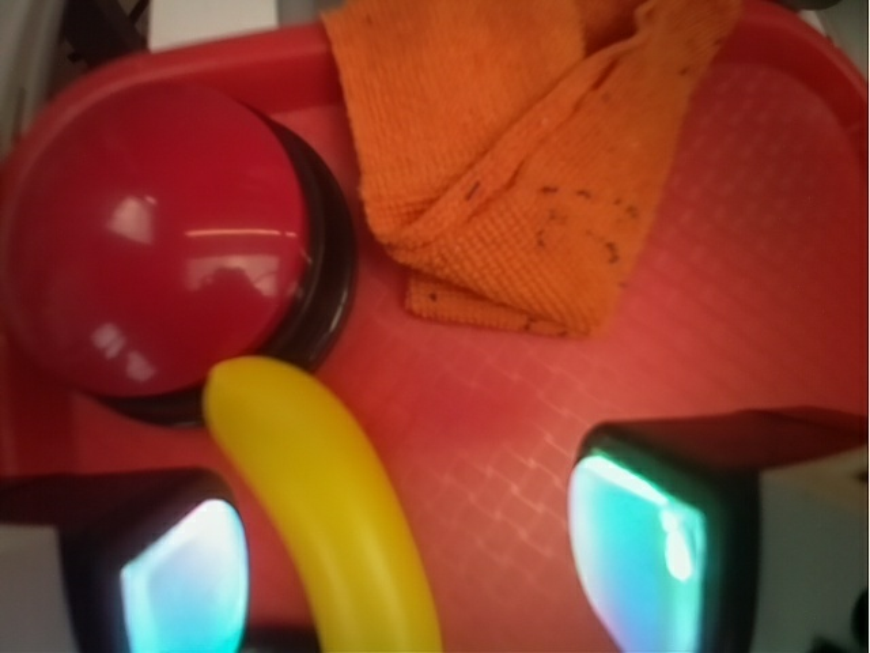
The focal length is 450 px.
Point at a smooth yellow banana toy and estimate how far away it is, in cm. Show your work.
Pixel: (301, 449)
Endpoints: (280, 532), (386, 477)
Span in pixels = sqrt((386 - 280)^2 + (532 - 477)^2) = 119 px
Real span: about 2.5 cm
Distance = focal length * real span / span in pixels = 450 * 2.5 / 119 = 9.5 cm
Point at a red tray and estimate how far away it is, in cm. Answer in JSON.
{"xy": [741, 313], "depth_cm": 12.7}
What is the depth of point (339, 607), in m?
0.089
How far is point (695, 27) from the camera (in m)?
0.109
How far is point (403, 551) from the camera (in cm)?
9.3
